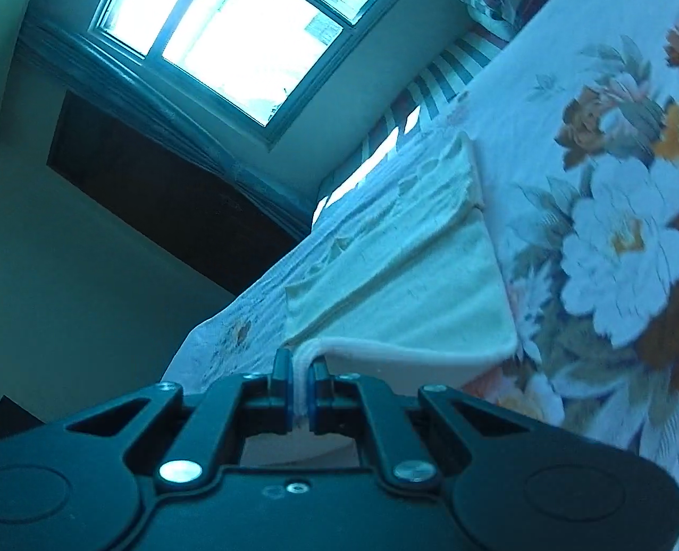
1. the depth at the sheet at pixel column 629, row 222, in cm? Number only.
23.2
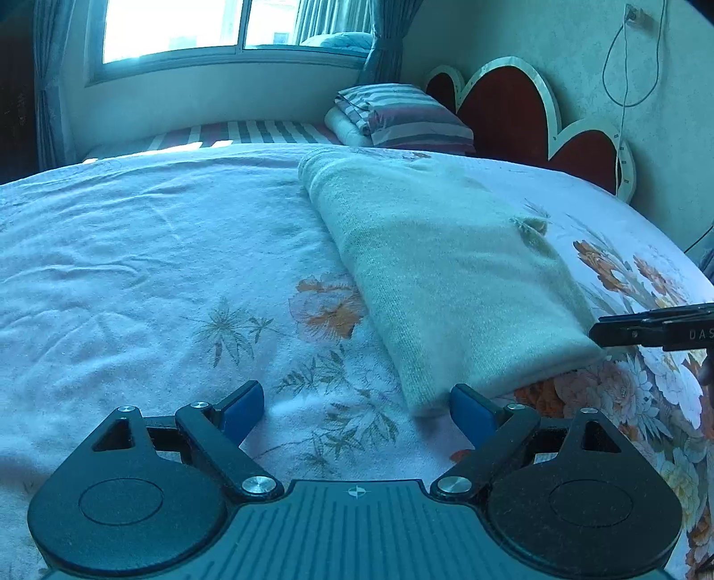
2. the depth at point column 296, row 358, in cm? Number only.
18.1
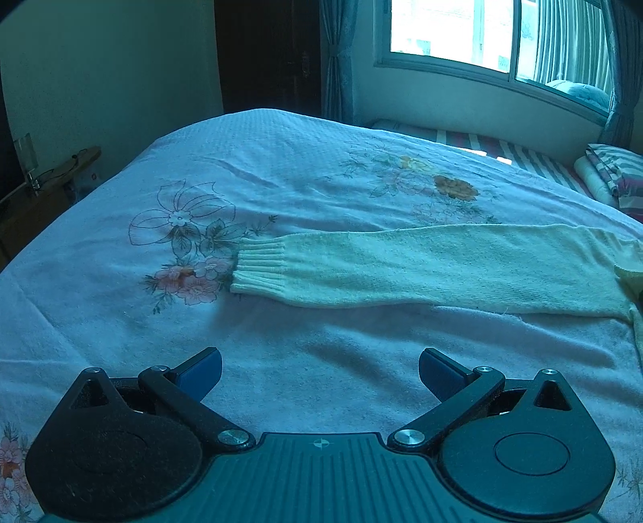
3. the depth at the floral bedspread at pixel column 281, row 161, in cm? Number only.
33.6
